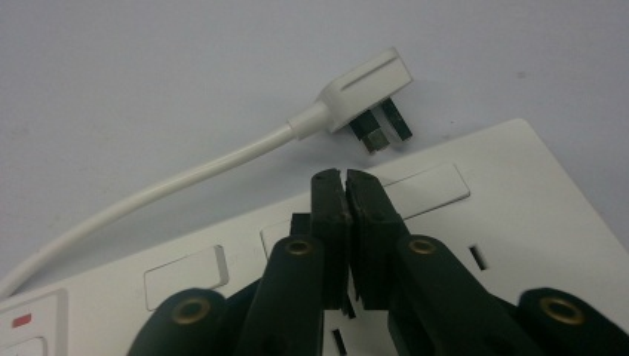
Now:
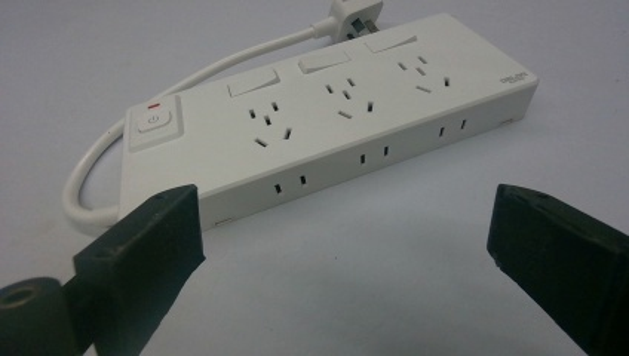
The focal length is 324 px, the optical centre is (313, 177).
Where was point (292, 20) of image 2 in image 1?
[267, 53]
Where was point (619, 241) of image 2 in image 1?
on the gripper
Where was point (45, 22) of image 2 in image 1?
out of view
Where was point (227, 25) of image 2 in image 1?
[169, 57]
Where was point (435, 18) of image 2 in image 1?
[504, 132]
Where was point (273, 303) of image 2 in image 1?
out of view
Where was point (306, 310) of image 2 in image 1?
out of view
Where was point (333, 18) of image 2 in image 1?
[323, 108]
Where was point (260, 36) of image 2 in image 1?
[216, 88]
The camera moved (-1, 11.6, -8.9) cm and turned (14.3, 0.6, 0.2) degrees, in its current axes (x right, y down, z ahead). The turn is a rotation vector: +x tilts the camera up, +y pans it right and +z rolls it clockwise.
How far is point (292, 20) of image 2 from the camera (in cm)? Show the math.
Same point in image 1: (267, 53)
Lens distortion: small
Corrected for the turn = (267, 53) rotated by (-14.3, -0.6, -0.2) degrees = (266, 139)
Parallax in y = 139 - 20 = 119 px
Pixels from centre = 139 - 177 = -38 px
Depth = (focal length * move down - pixels from centre * move ahead) / parallax = (324 * 11.6 - (-38) * (-8.9)) / 119 = (3758.4 - 338.2) / 119 = 3420.2 / 119 = 28.7 cm
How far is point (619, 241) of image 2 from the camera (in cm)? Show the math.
Same point in image 1: it moves with the camera, so can't triangulate
Estimated depth ~ 6.2 cm
